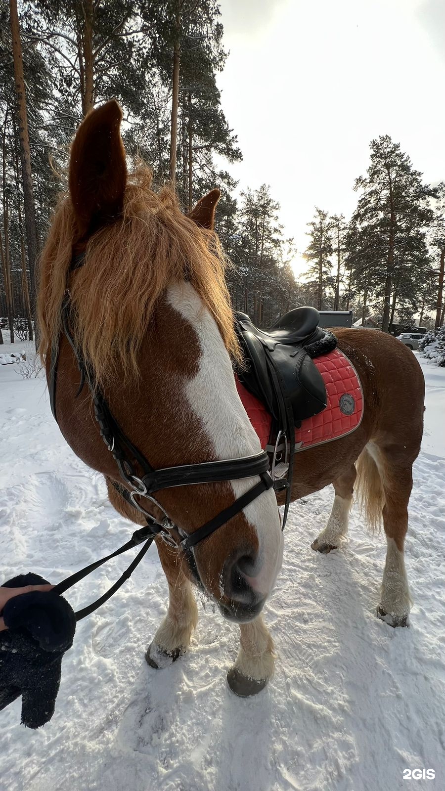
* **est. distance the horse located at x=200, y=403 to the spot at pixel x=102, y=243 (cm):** 49.6
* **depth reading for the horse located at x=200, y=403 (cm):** 91.2
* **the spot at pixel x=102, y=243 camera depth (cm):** 97.0
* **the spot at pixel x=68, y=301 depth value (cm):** 99.8
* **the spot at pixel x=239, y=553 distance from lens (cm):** 87.0
